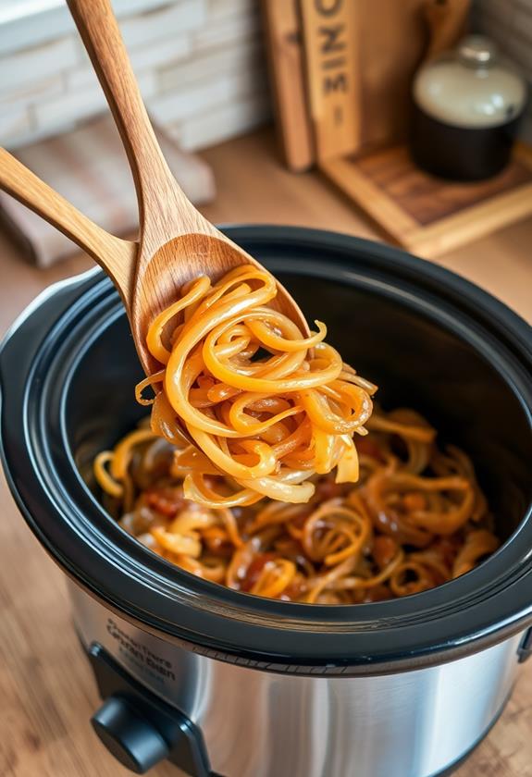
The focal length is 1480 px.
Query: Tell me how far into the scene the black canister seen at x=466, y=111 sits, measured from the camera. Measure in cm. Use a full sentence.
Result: The black canister seen at x=466, y=111 appears at a camera distance of 140 cm.
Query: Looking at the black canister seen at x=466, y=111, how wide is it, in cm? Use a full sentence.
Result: The black canister seen at x=466, y=111 has a width of 10 cm.
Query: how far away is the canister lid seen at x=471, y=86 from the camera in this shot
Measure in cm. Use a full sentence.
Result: The z-distance from the camera to the canister lid seen at x=471, y=86 is 140 cm.
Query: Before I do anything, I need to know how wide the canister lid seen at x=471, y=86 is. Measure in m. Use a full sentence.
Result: The width across the canister lid seen at x=471, y=86 works out to 0.11 m.
